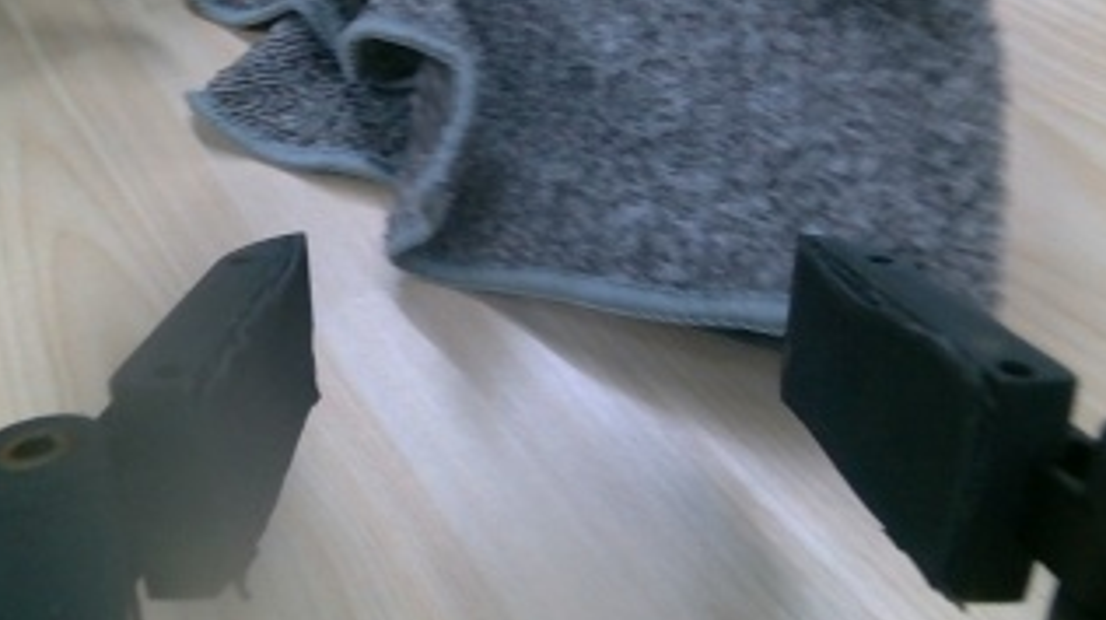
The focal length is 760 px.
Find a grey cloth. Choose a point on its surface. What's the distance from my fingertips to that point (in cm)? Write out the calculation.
Where the fingertips would meet: at (541, 296), depth: about 11.2 cm
Grey cloth: at (628, 26), depth: about 16.3 cm
Forward = object depth - fingertip depth = 16.3 - 11.2 = 5.1 cm
Right of the fingertips: about 2.3 cm
Down from the fingertips: about -5.4 cm
Distance = sqrt(forward^2 + right^2 + down^2) = sqrt(5.1^2 + 2.3^2 + (-5.4)^2) = 7.8 cm
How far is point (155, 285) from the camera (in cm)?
17.2
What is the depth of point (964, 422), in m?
0.067
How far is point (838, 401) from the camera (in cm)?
8.7
